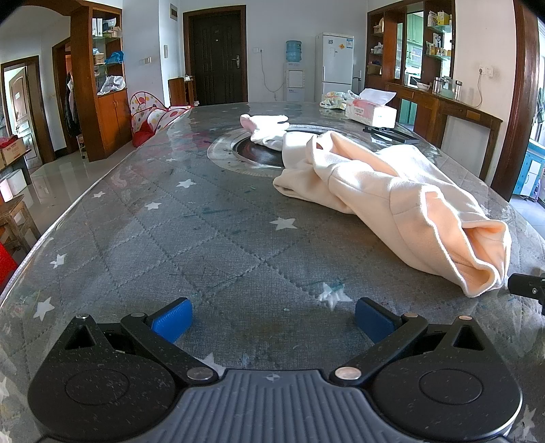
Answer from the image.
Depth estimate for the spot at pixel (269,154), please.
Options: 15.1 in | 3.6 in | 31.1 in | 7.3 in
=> 15.1 in
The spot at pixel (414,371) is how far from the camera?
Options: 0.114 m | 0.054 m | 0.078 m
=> 0.054 m
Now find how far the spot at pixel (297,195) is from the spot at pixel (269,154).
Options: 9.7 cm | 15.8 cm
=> 15.8 cm
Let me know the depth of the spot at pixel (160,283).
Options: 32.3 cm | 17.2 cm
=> 17.2 cm
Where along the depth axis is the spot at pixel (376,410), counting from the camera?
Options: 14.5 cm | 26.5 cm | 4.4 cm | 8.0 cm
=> 4.4 cm
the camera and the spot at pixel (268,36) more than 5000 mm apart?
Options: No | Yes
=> No
